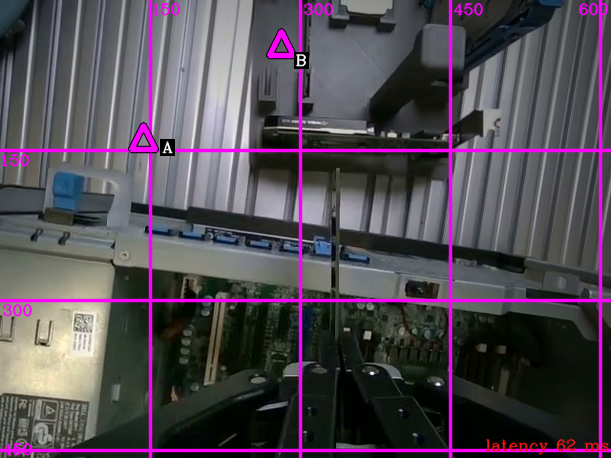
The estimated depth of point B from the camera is 35.9 centimeters.
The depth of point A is 36.3 centimeters.
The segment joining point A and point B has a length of 16.1 centimeters.
